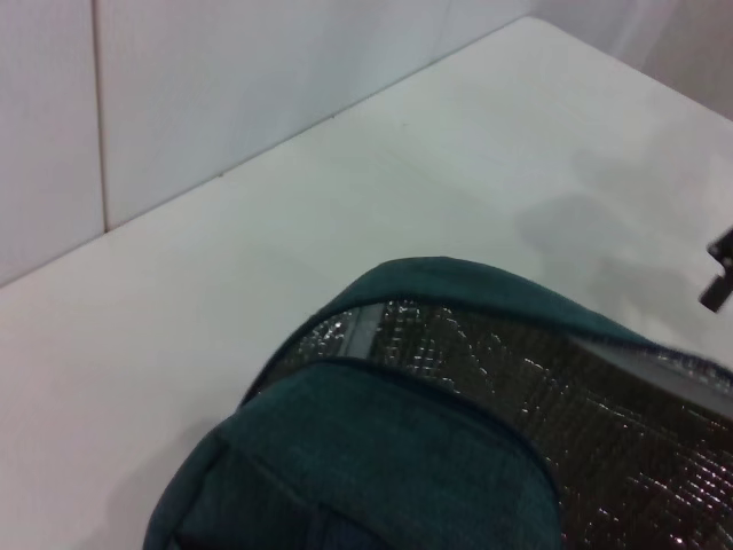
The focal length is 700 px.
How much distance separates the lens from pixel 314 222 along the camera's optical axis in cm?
51.1

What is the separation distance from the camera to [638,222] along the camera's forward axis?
0.60 meters

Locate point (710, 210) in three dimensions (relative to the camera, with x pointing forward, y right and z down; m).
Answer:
(0.641, 0.319, -0.062)

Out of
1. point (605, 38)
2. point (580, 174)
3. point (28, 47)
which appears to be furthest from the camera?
point (605, 38)

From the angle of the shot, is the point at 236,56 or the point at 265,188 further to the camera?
the point at 265,188

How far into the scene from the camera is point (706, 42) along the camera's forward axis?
4.551 ft

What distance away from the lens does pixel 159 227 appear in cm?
47.2

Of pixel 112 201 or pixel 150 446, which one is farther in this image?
pixel 112 201

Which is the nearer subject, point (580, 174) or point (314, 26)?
point (314, 26)

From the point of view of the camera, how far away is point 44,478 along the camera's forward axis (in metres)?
0.34

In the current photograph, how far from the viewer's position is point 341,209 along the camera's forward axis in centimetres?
52.9

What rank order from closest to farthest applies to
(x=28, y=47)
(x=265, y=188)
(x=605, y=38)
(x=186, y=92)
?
(x=28, y=47)
(x=186, y=92)
(x=265, y=188)
(x=605, y=38)

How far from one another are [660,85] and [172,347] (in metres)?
0.64

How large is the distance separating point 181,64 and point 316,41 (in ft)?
0.42

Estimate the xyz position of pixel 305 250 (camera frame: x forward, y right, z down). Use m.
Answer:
(0.489, -0.038, -0.019)

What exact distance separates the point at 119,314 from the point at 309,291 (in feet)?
0.39

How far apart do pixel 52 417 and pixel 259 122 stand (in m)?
0.26

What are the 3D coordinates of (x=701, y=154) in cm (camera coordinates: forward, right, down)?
(70.8, 34.3, -12.5)

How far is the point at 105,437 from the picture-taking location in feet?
1.20

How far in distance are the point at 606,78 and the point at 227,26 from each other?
1.633 ft

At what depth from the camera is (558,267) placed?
21.22 inches

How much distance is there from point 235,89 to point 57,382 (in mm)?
218

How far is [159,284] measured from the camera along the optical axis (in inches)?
17.30
